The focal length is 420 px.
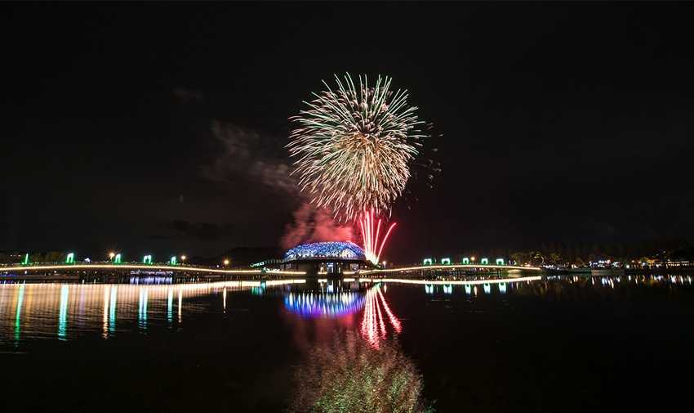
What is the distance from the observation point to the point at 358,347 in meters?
18.1

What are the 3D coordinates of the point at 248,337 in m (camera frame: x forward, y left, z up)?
(21.48, 5.07, -6.73)

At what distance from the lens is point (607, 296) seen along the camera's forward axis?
4909 centimetres

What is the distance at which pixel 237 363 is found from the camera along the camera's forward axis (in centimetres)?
1555

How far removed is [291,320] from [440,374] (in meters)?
15.8

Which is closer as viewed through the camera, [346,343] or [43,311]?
[346,343]

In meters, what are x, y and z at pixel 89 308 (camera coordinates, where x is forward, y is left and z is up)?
(35.38, 21.85, -8.66)

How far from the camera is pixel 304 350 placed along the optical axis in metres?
17.6

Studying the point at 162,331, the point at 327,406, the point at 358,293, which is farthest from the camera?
the point at 358,293

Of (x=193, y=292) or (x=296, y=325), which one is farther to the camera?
(x=193, y=292)

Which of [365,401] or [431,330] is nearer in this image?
[365,401]

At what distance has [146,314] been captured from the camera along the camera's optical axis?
1239 inches

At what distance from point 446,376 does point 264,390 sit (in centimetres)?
582

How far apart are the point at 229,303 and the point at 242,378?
30.4 m

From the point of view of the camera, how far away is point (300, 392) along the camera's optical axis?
11.7 meters

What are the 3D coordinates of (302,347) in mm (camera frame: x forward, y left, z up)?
(18406, 1964, -6199)

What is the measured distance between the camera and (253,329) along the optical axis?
24344 millimetres

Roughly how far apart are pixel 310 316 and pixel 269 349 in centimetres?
1256

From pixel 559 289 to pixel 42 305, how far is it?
6623cm

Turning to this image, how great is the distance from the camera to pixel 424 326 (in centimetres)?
2495

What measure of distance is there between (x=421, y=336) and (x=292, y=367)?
347 inches

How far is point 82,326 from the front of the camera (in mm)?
24594

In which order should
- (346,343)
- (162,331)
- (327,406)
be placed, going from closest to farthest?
(327,406), (346,343), (162,331)
